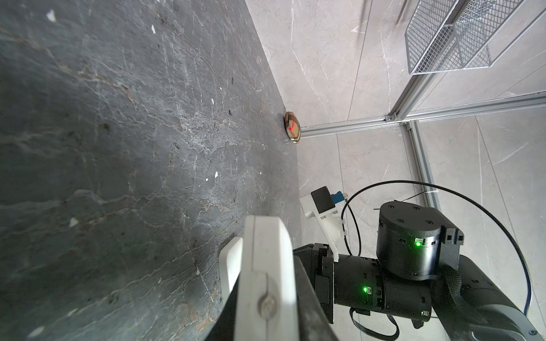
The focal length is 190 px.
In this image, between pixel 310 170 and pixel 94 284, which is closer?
pixel 94 284

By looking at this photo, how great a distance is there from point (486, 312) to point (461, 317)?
2.3 centimetres

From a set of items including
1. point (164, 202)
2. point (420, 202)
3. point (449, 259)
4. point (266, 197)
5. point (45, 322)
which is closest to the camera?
point (45, 322)

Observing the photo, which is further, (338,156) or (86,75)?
(338,156)

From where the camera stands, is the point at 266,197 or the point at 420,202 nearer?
the point at 266,197

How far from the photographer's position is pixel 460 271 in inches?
8.69

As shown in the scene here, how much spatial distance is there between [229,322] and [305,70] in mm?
562

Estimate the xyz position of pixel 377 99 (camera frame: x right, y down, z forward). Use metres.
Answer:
(0.375, -0.208, 0.682)

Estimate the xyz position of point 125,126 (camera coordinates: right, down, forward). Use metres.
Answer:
(-0.080, -0.018, 0.104)

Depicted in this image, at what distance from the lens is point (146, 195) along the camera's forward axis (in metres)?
0.112

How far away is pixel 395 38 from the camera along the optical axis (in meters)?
0.445

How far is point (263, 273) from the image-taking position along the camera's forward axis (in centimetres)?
6.4

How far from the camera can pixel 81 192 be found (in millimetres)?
82

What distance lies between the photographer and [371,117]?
2.640ft

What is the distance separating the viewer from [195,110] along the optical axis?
16.4 centimetres

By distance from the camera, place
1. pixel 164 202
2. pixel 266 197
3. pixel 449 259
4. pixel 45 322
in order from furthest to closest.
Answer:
pixel 266 197 > pixel 449 259 > pixel 164 202 > pixel 45 322

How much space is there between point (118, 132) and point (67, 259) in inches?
2.20

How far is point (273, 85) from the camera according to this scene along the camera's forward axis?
48.0 centimetres

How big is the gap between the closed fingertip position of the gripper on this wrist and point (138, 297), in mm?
74

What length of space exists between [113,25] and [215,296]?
0.193 metres

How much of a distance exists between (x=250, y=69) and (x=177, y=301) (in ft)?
0.981

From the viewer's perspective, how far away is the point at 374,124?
0.803 meters

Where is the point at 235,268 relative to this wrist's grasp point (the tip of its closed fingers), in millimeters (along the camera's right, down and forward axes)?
(-36, 47, 93)

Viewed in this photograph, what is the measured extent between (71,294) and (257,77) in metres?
0.338

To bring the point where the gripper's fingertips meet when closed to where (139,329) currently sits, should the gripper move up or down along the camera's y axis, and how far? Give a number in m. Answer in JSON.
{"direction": "down", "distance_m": 0.032}

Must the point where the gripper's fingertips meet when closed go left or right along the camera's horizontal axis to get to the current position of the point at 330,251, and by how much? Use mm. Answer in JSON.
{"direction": "right", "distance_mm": 76}

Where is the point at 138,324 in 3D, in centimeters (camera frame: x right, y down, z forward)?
(-7.1, 8.1, 10.1)
